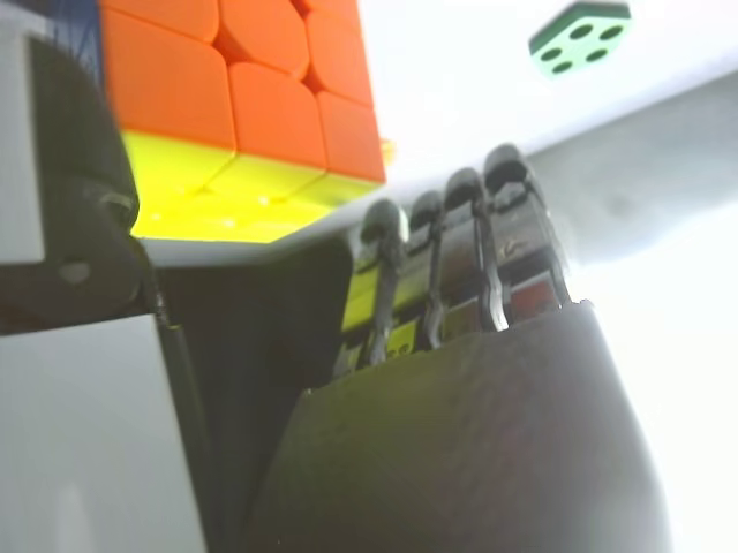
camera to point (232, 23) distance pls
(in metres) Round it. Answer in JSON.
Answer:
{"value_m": 0.11}
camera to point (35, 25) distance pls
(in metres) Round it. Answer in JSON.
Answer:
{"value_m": 0.15}
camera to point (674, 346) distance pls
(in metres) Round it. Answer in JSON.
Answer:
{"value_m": 0.36}
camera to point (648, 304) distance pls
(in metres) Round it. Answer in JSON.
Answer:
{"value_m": 0.37}
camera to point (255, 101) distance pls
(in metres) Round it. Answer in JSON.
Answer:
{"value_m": 0.11}
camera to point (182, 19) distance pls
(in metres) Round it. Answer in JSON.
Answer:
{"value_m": 0.10}
